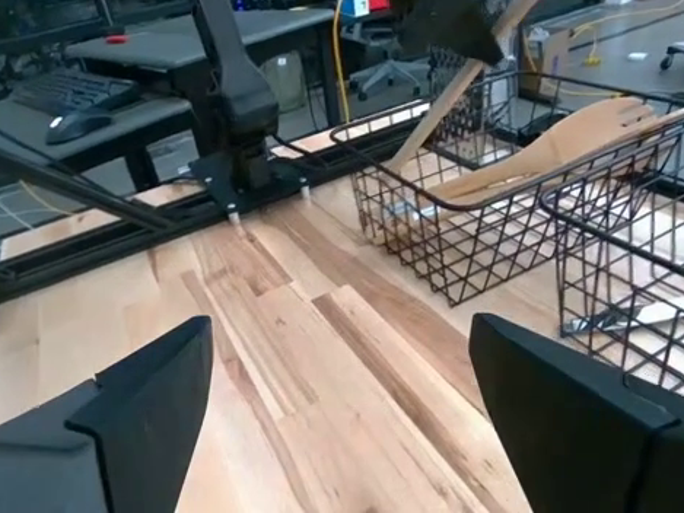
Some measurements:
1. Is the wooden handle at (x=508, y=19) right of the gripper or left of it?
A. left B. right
B
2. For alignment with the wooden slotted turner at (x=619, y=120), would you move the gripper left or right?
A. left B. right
B
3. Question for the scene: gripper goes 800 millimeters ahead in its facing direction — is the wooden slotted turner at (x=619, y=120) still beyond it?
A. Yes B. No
B
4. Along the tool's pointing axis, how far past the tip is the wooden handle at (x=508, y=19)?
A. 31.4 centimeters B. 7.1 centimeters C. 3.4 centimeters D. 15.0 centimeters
A
